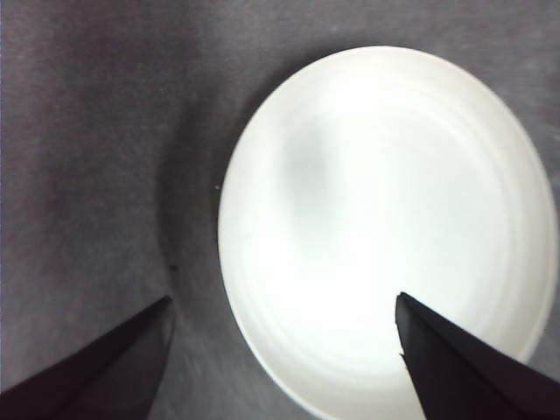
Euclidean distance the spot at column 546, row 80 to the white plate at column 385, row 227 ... 17 centimeters
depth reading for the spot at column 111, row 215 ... 20 centimeters
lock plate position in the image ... lock plate not found
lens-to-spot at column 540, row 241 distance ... 26 centimeters
